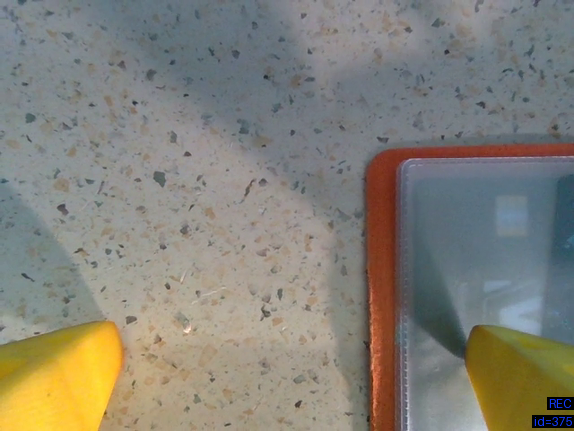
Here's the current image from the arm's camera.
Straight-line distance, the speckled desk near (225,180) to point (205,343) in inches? That's roughly 1.8 inches.
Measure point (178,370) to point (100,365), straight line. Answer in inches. Around 0.8 inches, point to point.
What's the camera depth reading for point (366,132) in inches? About 3.9 inches.
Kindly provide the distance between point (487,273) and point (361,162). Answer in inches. I'd say 1.9 inches.
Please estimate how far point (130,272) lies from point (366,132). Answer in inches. Best guess: 3.0 inches.
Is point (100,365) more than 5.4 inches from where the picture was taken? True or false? False.
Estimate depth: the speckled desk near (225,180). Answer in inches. Looks like 3.8 inches.
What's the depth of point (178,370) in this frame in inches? Point (178,370) sits about 3.8 inches away.
